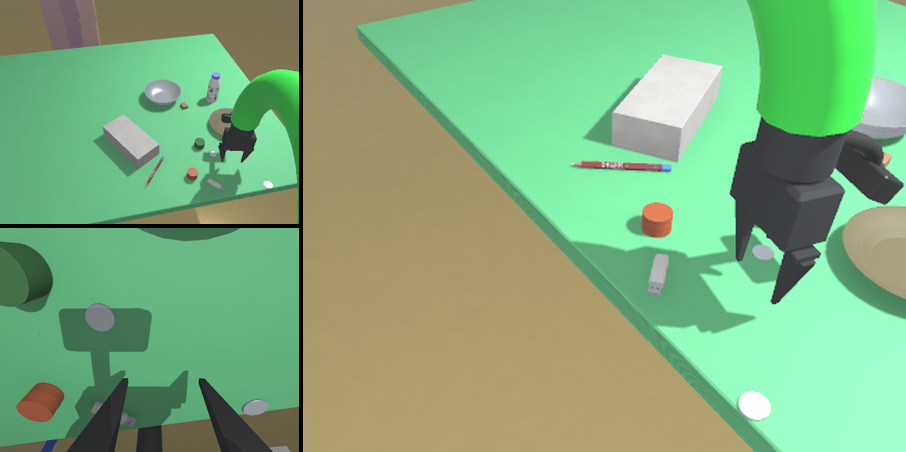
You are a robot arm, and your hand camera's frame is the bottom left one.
- closest to lens, the cap at pixel x=22, y=275 or the cylinder at pixel x=40, y=402: the cap
- the coin at pixel x=100, y=317 depth estimate: 11.2 centimetres
- point-to-point distance the coin at pixel x=100, y=317–the cylinder at pixel x=40, y=402: 10.1 centimetres
- nearer the camera, pixel x=155, y=265 or pixel x=49, y=352: pixel x=155, y=265
